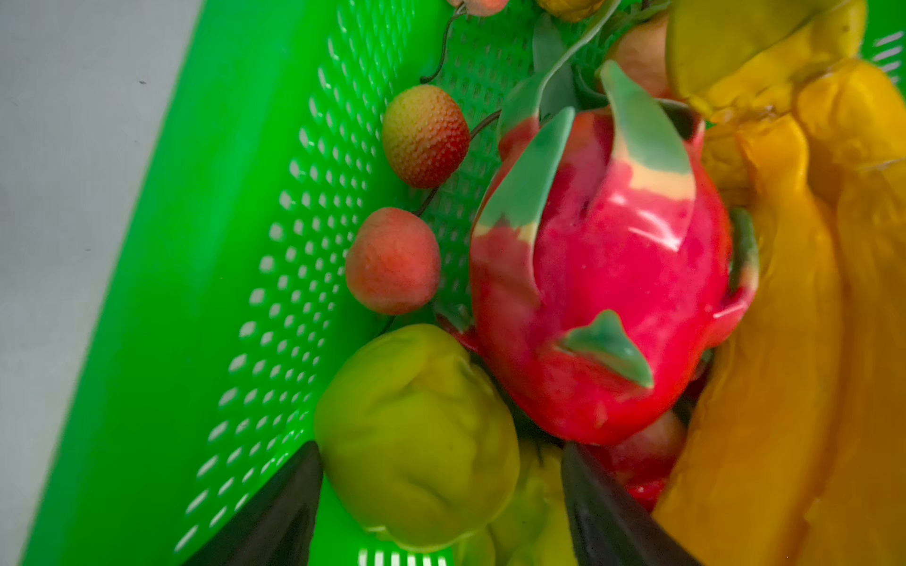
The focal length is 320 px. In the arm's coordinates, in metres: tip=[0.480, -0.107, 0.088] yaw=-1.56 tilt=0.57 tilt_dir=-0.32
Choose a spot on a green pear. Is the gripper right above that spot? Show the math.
Green pear: pixel (416, 436)
Spot straight below the gripper: (442, 463)
Offset right in the image ≈ -0.008 m
Offset up in the image ≈ 0.009 m
Image right, in the arm's axes = (cos(yaw), sin(yaw)) = (cos(-1.56), sin(-1.56)) = (0.011, -1.000)
Image up, in the arm's axes = (-sin(yaw), cos(yaw)) = (1.000, 0.011)
Move = offset right * image right + offset up * image up = -0.008 * (0.011, -1.000) + 0.009 * (1.000, 0.011) = (0.009, 0.008) m
New position = tip + move = (0.480, -0.107) + (0.009, 0.008) = (0.489, -0.099) m
Length of the move = sqrt(0.009^2 + 0.008^2) = 0.012 m
Lined up (within 0.02 m)? 0.012 < 0.02, so yes
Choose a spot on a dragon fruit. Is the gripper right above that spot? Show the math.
Dragon fruit: pixel (603, 274)
Spot straight below the gripper: (442, 463)
Offset right in the image ≈ 0.038 m
Offset up in the image ≈ 0.051 m
Image right, in the arm's axes = (cos(yaw), sin(yaw)) = (cos(-1.56), sin(-1.56)) = (0.011, -1.000)
Image up, in the arm's axes = (-sin(yaw), cos(yaw)) = (1.000, 0.011)
Move = offset right * image right + offset up * image up = 0.038 * (0.011, -1.000) + 0.051 * (1.000, 0.011) = (0.051, -0.037) m
New position = tip + move = (0.480, -0.107) + (0.051, -0.037) = (0.531, -0.144) m
Length of the move = sqrt(0.051^2 + (-0.037)^2) = 0.063 m
Lined up (within 0.02 m)? 0.063 >= 0.02, so no
